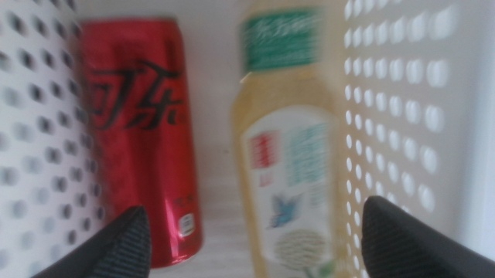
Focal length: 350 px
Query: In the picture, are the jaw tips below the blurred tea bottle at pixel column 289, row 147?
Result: Yes.
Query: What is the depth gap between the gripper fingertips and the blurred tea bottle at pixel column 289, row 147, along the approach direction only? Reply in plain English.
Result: Along the gripper's pointing direction, the blurred tea bottle at pixel column 289, row 147 lies ahead of the fingertips by 0.077 metres.
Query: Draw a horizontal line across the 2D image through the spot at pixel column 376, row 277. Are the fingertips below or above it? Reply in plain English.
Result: In the 2D image, the fingertips are above the spot at pixel column 376, row 277.
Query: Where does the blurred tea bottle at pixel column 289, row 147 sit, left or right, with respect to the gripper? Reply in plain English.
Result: The blurred tea bottle at pixel column 289, row 147 is positioned to the gripper's right.
